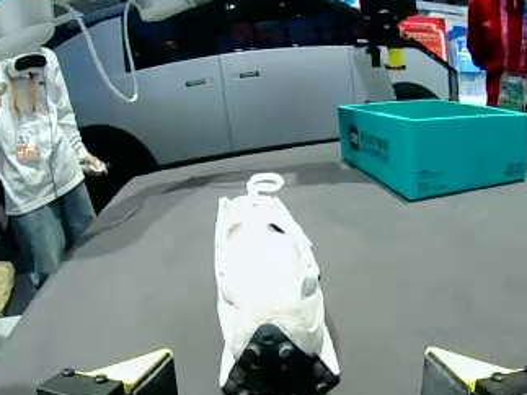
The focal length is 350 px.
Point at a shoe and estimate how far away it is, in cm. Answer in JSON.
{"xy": [279, 361], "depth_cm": 20.3}
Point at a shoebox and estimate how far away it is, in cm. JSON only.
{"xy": [425, 149], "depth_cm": 53.5}
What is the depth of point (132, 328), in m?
0.329
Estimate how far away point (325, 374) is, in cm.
23.6
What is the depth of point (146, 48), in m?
2.314
